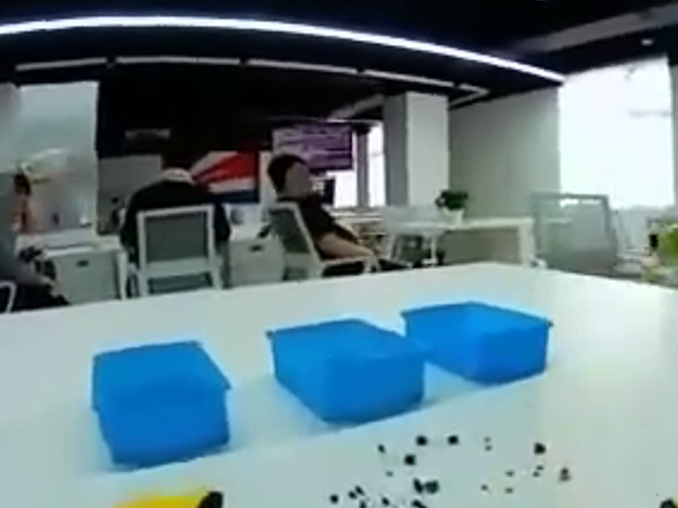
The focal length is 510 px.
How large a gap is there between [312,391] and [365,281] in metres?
0.814

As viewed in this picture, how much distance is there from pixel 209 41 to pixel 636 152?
13.665 ft

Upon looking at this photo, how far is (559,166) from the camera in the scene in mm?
4725

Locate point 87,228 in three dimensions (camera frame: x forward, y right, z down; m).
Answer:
(3.705, -2.034, -0.211)

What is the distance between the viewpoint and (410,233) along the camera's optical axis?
4383 mm

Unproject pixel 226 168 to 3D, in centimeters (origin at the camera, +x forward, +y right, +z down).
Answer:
(515.6, -119.0, -87.9)

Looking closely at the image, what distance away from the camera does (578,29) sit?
3.809 metres

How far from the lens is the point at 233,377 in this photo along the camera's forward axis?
0.582 metres

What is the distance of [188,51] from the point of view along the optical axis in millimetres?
4537

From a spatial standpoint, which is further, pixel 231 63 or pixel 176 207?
pixel 231 63

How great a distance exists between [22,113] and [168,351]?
412.7 centimetres

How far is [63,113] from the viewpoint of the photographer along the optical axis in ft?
12.046

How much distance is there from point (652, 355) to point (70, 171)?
13.548 ft

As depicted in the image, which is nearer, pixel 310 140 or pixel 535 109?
pixel 310 140

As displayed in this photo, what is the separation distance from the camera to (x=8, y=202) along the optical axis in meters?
2.520

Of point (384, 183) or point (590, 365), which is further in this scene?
point (384, 183)

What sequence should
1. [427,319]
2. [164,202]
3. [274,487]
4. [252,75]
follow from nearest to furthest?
[274,487] → [427,319] → [164,202] → [252,75]

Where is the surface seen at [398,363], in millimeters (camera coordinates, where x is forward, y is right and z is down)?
(468, 55, 103)

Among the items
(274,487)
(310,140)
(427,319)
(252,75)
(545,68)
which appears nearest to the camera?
(274,487)

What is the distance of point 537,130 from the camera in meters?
4.852

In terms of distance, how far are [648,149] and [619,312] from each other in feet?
13.738

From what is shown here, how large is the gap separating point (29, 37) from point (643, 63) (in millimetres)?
5714

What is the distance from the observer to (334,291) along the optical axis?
1.140 m
